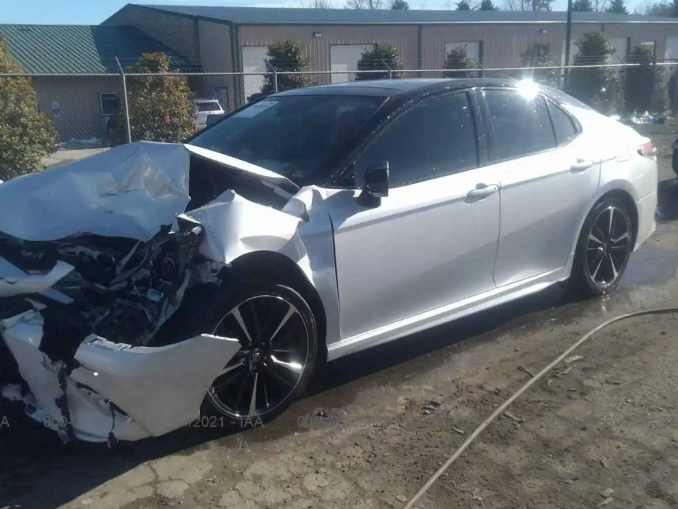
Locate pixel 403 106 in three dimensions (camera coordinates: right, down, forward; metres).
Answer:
(0.38, -0.88, 4.36)

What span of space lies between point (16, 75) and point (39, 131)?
1.10 meters

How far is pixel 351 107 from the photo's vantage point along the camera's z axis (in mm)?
4458

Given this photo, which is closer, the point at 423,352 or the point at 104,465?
the point at 104,465

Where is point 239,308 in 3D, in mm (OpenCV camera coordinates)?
(-476, 259, 3460)

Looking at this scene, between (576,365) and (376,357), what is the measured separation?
3.98 feet

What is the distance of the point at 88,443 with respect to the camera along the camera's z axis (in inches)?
120

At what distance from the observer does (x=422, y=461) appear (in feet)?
11.4

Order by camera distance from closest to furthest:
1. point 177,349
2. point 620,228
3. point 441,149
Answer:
point 177,349, point 441,149, point 620,228

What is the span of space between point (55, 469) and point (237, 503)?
0.92m

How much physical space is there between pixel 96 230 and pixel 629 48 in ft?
141

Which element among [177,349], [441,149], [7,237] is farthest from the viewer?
[441,149]

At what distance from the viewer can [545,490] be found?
3.28 m

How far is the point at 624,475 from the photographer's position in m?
3.40

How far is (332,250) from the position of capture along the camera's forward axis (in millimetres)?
3818

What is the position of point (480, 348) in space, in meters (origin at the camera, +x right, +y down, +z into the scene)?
(0.91, 0.61, 4.80)

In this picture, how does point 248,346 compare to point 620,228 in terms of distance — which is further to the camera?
point 620,228

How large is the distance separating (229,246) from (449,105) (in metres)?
1.97

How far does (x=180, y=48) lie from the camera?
114 feet

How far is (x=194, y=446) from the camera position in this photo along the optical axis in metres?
3.59

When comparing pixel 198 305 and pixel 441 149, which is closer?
pixel 198 305

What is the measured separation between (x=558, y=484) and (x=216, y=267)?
1.82m

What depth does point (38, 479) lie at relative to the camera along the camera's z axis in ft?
10.7
